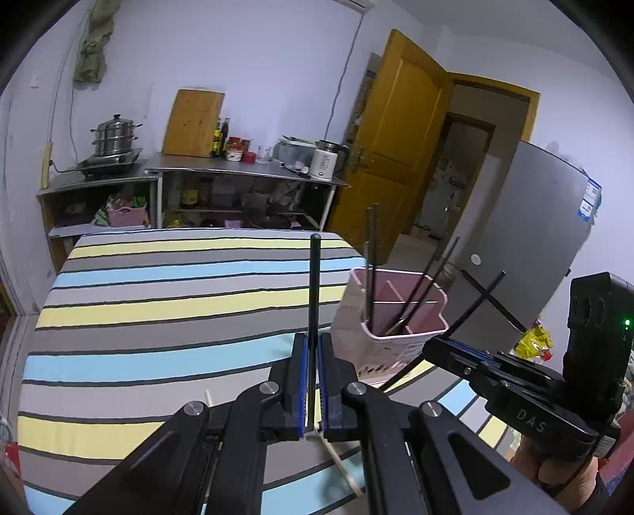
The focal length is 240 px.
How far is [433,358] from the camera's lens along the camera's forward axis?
0.506 ft

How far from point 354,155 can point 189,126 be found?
3.574 feet

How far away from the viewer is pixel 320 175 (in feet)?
4.416

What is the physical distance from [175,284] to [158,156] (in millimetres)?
1222

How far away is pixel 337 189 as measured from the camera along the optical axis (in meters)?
1.604

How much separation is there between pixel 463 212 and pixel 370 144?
6.107 feet

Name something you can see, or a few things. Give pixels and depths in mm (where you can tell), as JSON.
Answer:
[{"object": "striped tabletop", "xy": [159, 301], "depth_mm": 346}, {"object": "black chopstick", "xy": [314, 293]}]

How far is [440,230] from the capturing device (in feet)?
12.019

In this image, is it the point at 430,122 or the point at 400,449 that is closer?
the point at 400,449

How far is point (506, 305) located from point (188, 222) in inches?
75.93

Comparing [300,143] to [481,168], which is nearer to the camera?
[300,143]

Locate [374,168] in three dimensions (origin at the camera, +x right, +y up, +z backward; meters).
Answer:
(0.429, 0.775, -1.584)

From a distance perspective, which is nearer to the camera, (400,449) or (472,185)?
(400,449)

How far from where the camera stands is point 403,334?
305mm

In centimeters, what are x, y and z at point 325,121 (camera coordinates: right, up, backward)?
(8.1, 116.9, -155.7)

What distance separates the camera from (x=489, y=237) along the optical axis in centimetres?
95.5

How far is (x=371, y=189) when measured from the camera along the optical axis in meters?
1.693

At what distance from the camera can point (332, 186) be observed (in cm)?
143.6
